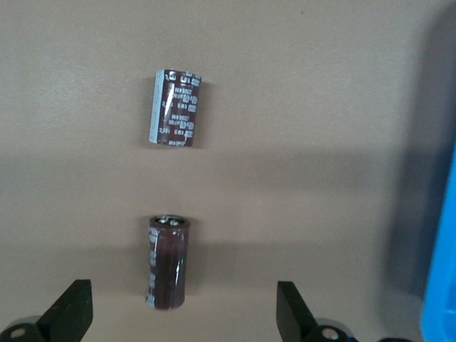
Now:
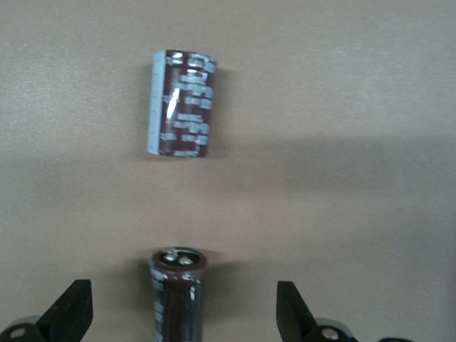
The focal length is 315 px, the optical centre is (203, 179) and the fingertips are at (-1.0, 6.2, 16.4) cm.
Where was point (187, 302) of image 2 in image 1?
[174, 251]
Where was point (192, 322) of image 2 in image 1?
[177, 265]
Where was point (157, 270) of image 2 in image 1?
[152, 228]
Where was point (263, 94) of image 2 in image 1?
[235, 101]
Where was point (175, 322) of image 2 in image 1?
[164, 266]
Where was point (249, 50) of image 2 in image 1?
[226, 69]
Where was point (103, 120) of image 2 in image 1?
[116, 117]
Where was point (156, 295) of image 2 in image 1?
[151, 246]
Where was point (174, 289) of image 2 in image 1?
[165, 242]
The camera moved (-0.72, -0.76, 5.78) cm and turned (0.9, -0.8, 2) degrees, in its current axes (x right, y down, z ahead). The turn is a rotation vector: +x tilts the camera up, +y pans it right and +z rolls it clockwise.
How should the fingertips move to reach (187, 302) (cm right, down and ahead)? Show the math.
Same point in image 1: (174, 251)
Lens distortion: small
Corrected for the turn = (174, 251) rotated by (-0.9, 0.8, -2) degrees = (181, 257)
Shift in y = 257 - 302 = -45 px
Pixels from centre = 257 - 179 = 78 px
Depth = (focal length * move down - pixels from centre * move ahead) / shift = (315 * (-0.76) - 78 * 5.78) / (-45) = (-239.4 - 450.84) / (-45) = -690.24 / (-45) = 15.3 cm
Right of the camera = (x - centre x) * depth / focal length = (187 - 203) * 15.3 / 315 = -0.8 cm
Down from the camera = (y - centre y) * depth / focal length = (302 - 179) * 15.3 / 315 = 6.0 cm
Offset = (right, down, depth) - fingertips = (-0.8, 6.0, 15.3) - (-1.0, 6.2, 16.4) = (0.2, -0.2, -1.1) cm
Between the fingers? yes
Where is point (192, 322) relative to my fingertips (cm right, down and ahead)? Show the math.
Same point in image 1: (177, 265)
Lens distortion: small
Corrected for the turn = (177, 265) rotated by (-0.9, 0.8, -2) degrees = (184, 271)
Shift in y = 271 - 322 = -51 px
Pixels from centre = 271 - 179 = 92 px
Depth = (focal length * move down - pixels from centre * move ahead) / shift = (315 * (-0.76) - 92 * 5.78) / (-51) = (-239.4 - 531.76) / (-51) = -771.16 / (-51) = 15.1 cm
Right of the camera = (x - centre x) * depth / focal length = (192 - 203) * 15.1 / 315 = -0.5 cm
Down from the camera = (y - centre y) * depth / focal length = (322 - 179) * 15.1 / 315 = 6.9 cm
Offset = (right, down, depth) - fingertips = (-0.5, 6.9, 15.1) - (-1.0, 6.2, 16.4) = (0.5, 0.7, -1.3) cm
Between the fingers? yes
